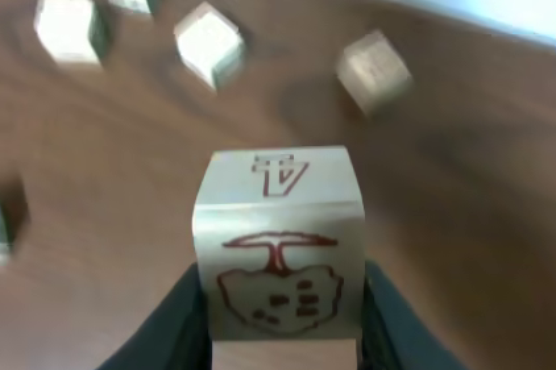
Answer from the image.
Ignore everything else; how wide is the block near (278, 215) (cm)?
Roughly 3.1 centimetres.

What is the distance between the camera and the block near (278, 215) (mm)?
Roughly 77 millimetres from the viewpoint.

